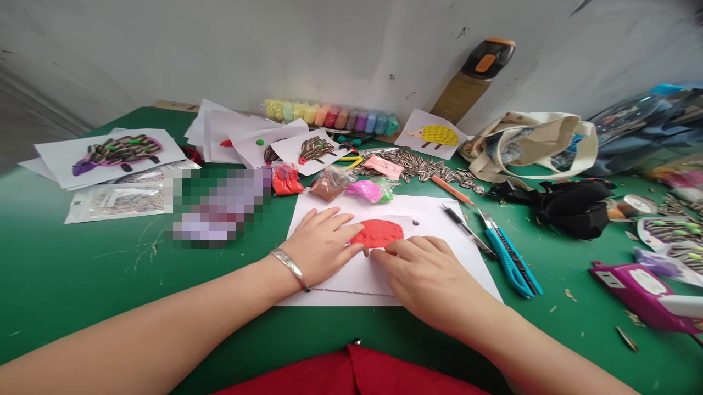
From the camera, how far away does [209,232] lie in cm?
24.4

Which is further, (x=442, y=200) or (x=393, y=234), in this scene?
(x=442, y=200)

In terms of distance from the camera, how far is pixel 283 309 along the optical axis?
0.651 ft

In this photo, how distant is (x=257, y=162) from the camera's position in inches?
12.45

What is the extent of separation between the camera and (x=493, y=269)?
10.07 inches

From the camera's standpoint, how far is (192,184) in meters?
0.294

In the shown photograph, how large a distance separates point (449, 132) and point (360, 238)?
1.277 ft

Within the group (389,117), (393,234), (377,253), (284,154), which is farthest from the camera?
(389,117)

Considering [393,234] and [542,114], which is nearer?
[393,234]

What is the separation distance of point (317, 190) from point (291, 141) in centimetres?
14.6

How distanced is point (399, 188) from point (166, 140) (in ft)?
1.443

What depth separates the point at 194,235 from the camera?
0.236 meters

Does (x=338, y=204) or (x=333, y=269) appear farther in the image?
(x=338, y=204)

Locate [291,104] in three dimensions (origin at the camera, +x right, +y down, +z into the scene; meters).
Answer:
(-0.131, -0.276, 0.380)

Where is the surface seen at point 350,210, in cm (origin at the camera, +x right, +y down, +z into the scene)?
(0.1, 3.0, 29.0)

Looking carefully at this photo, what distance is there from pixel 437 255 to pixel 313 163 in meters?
0.288

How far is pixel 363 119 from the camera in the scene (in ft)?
1.316

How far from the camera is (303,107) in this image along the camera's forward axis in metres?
0.385

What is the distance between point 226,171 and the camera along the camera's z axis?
324 millimetres

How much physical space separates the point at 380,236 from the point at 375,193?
9.0 cm

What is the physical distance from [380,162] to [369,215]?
0.167 meters

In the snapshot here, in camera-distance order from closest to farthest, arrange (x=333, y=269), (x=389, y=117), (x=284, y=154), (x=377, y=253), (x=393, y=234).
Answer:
(x=333, y=269) → (x=377, y=253) → (x=393, y=234) → (x=284, y=154) → (x=389, y=117)

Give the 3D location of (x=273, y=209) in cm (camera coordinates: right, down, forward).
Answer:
(-12.6, 2.6, 28.0)
